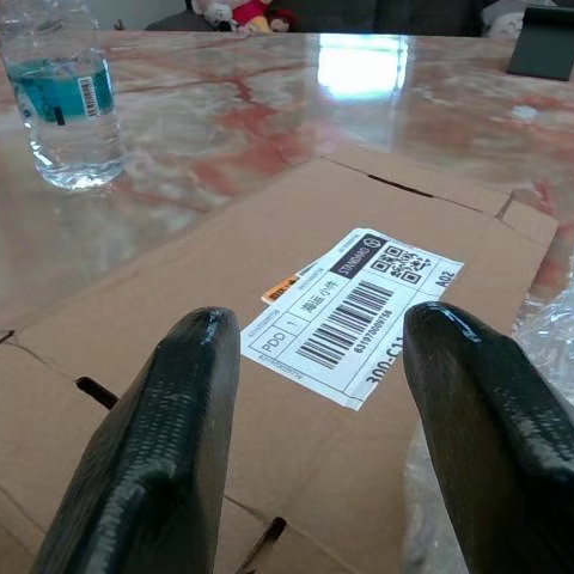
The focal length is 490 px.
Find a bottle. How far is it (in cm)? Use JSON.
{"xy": [55, 62], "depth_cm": 25.0}
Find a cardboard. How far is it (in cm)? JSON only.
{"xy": [7, 423], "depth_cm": 13.0}
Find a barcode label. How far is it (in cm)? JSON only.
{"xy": [347, 323], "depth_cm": 17.4}
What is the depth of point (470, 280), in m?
0.200
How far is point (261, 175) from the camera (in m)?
0.312
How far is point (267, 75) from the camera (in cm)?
52.2
